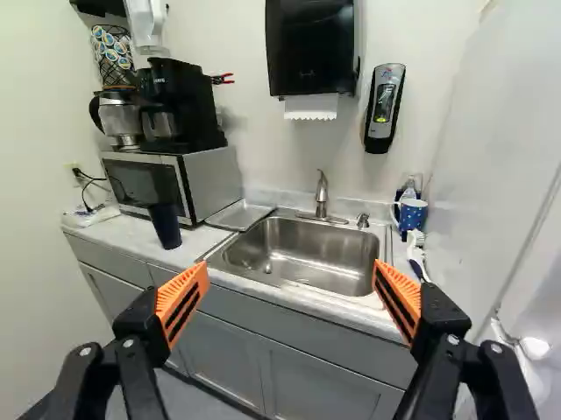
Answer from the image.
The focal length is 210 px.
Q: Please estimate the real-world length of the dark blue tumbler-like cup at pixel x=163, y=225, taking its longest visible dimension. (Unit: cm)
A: 16.8cm.
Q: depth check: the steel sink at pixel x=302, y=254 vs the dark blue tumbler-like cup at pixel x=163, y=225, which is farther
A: The steel sink.
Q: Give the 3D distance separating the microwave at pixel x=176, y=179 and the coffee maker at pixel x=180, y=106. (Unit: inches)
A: 11.5in.
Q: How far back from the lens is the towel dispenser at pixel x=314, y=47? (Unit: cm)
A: 61.8cm.
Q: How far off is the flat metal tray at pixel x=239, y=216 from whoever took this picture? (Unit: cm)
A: 97.8cm.
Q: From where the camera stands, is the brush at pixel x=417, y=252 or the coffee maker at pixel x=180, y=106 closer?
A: The brush.
